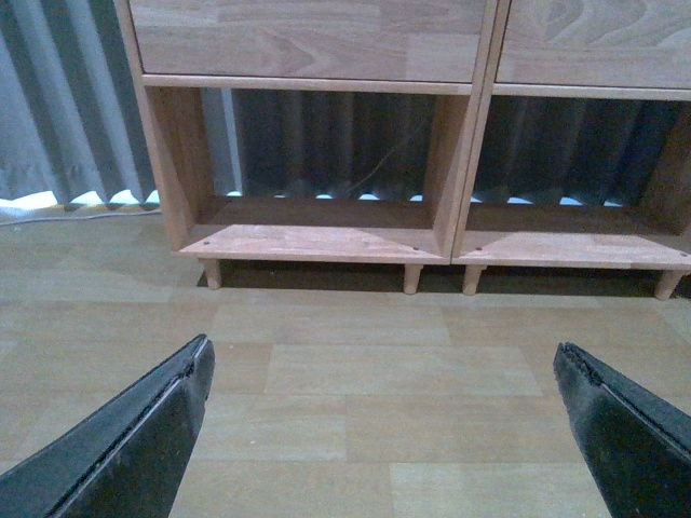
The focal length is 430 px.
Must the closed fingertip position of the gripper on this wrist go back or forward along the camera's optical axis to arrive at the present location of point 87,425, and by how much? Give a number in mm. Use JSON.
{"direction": "back", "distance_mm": 31}

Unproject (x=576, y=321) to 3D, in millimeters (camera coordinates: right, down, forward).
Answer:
(502, 122, 931)

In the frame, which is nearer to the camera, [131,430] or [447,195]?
[131,430]

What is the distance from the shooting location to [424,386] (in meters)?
0.775

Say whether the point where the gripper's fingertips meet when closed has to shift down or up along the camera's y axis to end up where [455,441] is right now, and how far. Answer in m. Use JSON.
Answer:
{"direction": "down", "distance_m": 0.259}

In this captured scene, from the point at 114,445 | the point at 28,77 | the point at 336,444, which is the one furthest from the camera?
the point at 28,77

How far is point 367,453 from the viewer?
659mm

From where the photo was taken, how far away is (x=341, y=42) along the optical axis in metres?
0.711

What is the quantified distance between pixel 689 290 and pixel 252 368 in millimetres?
1032

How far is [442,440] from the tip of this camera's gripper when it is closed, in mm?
651

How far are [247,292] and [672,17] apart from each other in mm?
911

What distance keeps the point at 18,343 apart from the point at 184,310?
0.310m

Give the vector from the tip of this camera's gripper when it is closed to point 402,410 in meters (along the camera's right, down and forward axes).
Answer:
(0.088, 0.226, 0.630)

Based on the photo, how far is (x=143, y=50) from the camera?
733 mm

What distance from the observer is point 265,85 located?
754mm

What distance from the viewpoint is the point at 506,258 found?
98.1 centimetres

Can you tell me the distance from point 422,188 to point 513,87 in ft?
1.437

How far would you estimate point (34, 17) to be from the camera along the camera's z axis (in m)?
0.971

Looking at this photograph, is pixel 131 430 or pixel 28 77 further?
pixel 28 77

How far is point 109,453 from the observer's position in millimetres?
65

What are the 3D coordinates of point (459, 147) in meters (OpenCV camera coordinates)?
(0.224, -0.231, 0.843)

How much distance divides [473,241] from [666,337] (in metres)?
0.442

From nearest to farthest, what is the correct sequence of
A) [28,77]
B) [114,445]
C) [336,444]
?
[114,445]
[336,444]
[28,77]

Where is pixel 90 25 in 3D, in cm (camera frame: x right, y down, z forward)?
(-57.0, -53.6, 95.3)

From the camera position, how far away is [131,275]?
100.8 centimetres

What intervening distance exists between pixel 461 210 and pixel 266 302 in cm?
46.7

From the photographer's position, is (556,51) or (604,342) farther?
(604,342)
